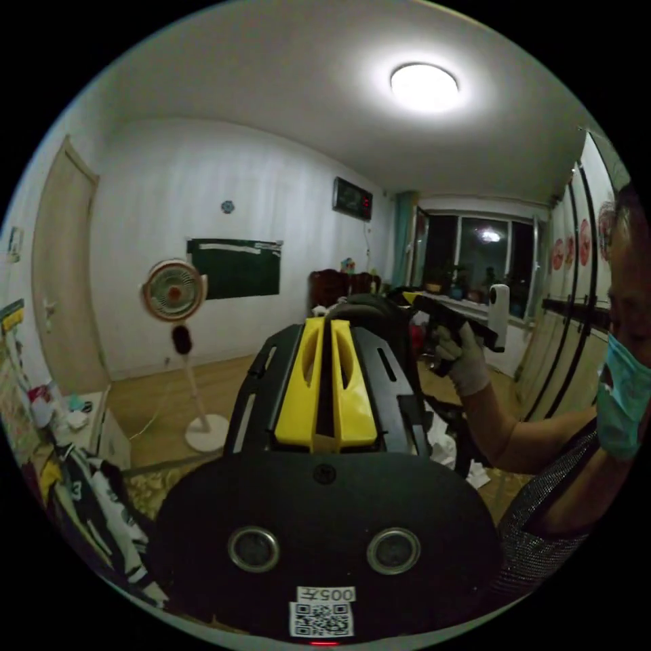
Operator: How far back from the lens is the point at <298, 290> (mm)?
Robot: 3749 mm
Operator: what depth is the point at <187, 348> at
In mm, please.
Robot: 1183 mm
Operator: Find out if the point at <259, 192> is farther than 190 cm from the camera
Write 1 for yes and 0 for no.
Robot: 1
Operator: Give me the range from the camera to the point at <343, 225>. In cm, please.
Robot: 392.2 cm
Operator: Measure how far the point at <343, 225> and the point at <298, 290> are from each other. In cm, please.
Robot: 183.2 cm
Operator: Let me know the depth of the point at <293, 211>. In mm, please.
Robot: 3124 mm
